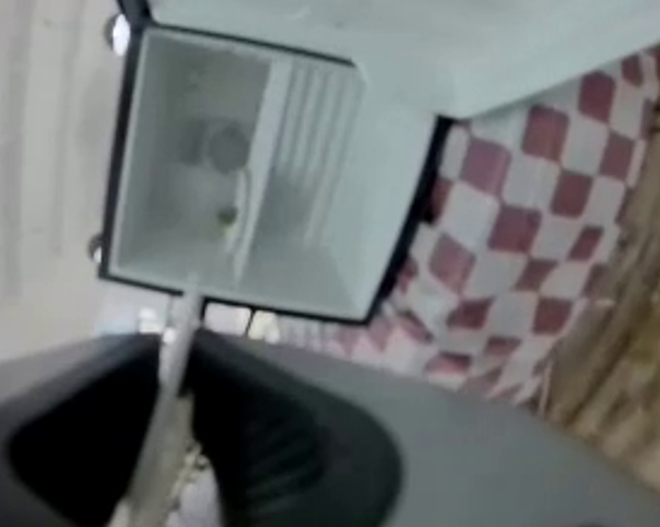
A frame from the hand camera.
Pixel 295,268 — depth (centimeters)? Maybe 69.2 cm.
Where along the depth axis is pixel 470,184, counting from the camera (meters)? Approximately 0.518 m.
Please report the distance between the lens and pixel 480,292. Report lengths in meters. Its depth is about 0.561 m.
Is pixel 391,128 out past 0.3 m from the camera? Yes.
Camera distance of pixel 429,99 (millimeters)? 408 mm from the camera.
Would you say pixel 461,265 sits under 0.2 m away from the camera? No.
